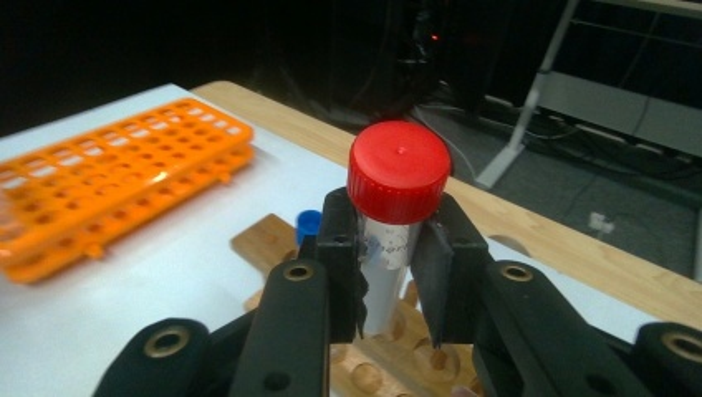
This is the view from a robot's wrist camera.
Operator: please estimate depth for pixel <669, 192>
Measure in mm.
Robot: 1523 mm
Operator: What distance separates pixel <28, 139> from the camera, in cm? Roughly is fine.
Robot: 44 cm
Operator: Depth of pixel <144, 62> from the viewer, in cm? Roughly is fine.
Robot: 117 cm
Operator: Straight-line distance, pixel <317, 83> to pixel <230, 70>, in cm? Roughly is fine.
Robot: 37 cm
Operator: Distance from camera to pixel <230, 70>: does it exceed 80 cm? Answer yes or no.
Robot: yes
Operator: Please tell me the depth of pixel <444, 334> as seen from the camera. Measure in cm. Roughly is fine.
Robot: 8 cm
